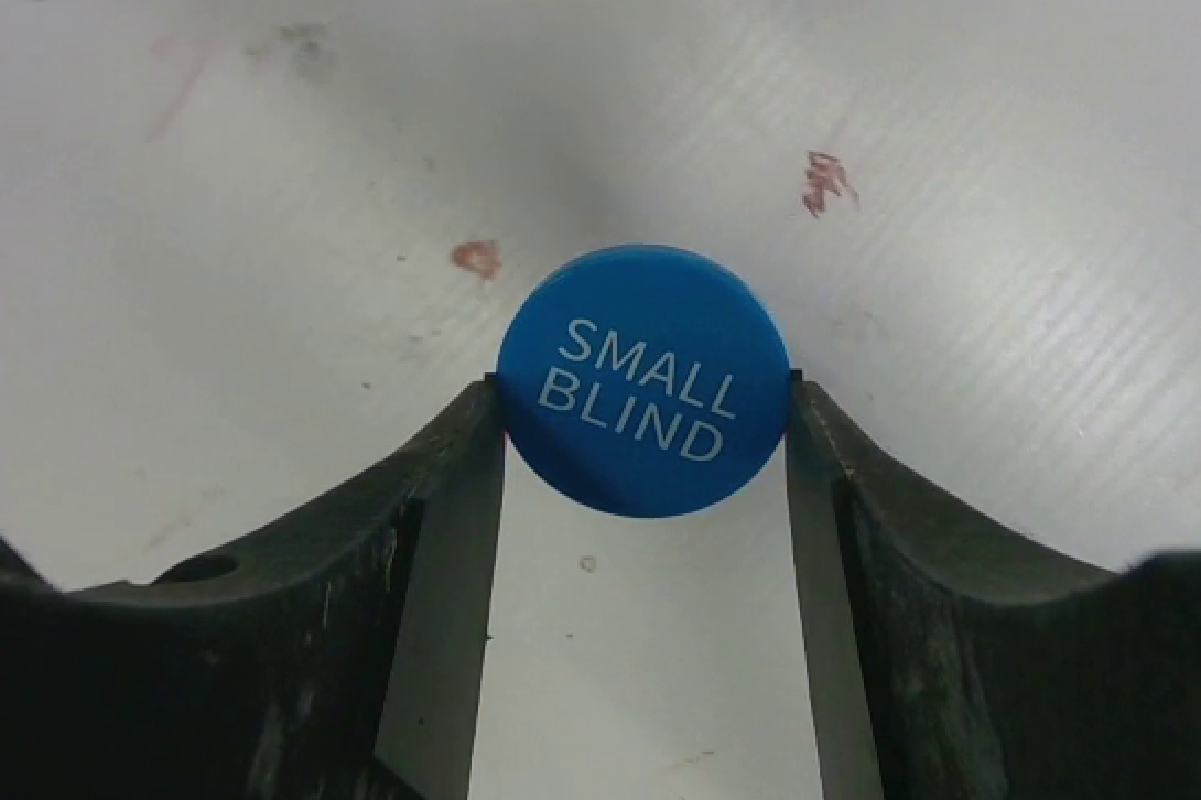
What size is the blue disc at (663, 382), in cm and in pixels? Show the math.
True size: about 4.8 cm
Edge pixels: (499, 382), (787, 382)
Size in the image = 787 - 499 = 288 px
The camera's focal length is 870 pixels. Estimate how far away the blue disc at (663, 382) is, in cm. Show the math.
Depth = focal length * true size / size in the image = 870 * 4.8 / 288 = 14.5 cm
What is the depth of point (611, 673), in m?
0.231
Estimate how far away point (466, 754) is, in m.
0.110
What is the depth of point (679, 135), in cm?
22.1
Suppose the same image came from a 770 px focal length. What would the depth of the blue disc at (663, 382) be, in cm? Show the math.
Depth = focal length * true size / size in the image = 770 * 4.8 / 288 = 12.8 cm
